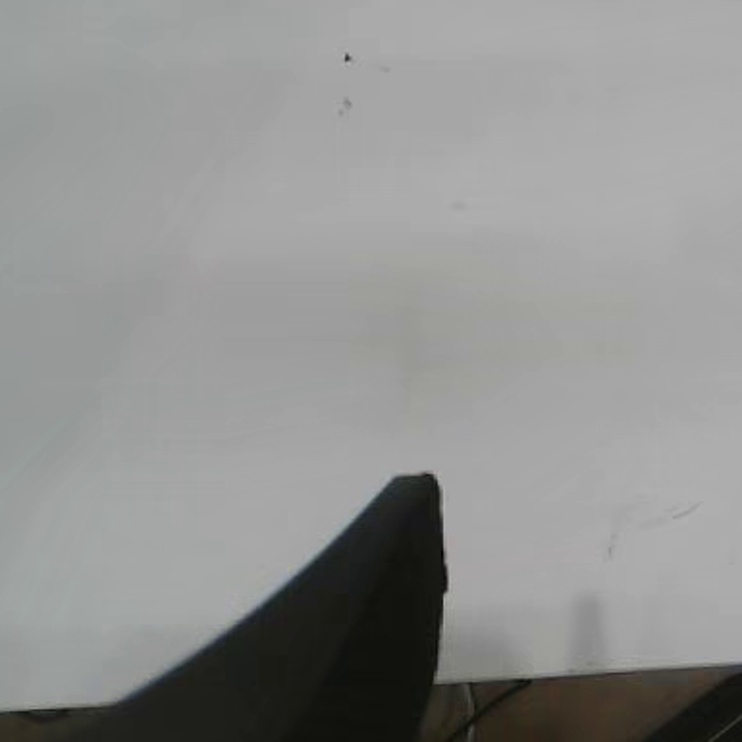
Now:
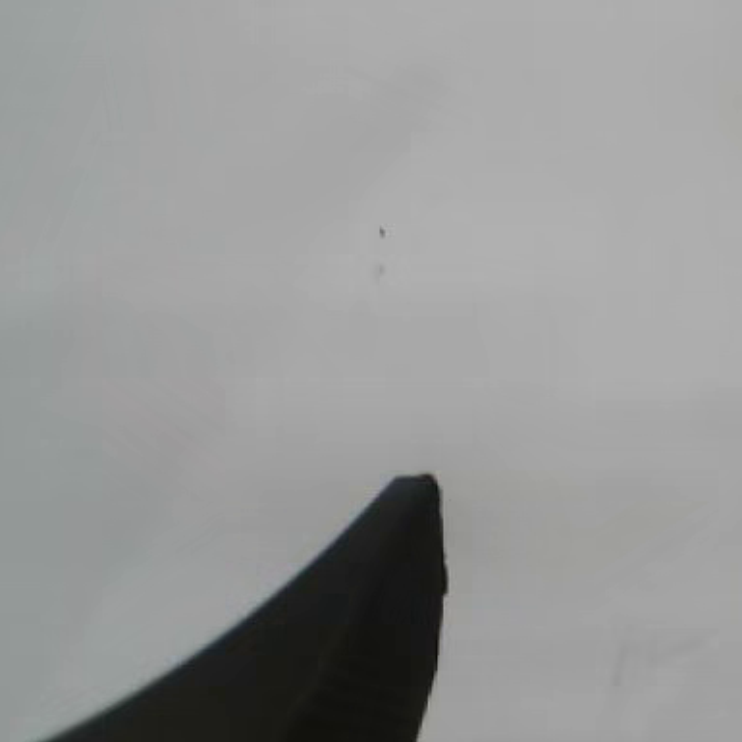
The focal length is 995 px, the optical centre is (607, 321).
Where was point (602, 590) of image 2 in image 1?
[602, 447]
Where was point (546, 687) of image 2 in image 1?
[542, 549]
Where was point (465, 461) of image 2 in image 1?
[449, 300]
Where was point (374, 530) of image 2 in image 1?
on the gripper
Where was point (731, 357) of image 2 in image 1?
out of view
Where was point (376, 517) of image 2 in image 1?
on the gripper
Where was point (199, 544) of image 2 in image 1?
[158, 392]
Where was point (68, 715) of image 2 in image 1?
[33, 577]
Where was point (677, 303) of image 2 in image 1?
[691, 111]
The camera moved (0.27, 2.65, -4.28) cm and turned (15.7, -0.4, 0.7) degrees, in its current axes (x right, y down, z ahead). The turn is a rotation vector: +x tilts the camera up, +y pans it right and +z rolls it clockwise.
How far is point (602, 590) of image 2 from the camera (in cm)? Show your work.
Same point in image 1: (602, 447)
Lens distortion: small
Corrected for the turn = (602, 447) rotated by (-15.7, 0.4, -0.7) degrees = (612, 742)
Disparity in y = 742 - 590 = 152 px
Pixels from centre = 742 - 321 = 421 px
Depth = (focal length × move down - pixels from centre × move ahead) / disparity = (995 × 2.65 - 421 × (-4.28)) / 152 = (2636.75 - (-1801.88)) / 152 = 4438.63 / 152 = 29.2 cm
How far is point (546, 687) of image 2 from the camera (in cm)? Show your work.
Same point in image 1: (542, 549)
Lens distortion: small
Corrected for the turn = (542, 549) rotated by (-15.7, 0.4, -0.7) degrees = (547, 864)
Disparity in y = 864 - 687 = 177 px
Pixels from centre = 864 - 321 = 543 px
Depth = (focal length × move down - pixels from centre × move ahead) / disparity = (995 × 2.65 - 543 × (-4.28)) / 177 = (2636.75 - (-2324.04)) / 177 = 4960.79 / 177 = 28.0 cm
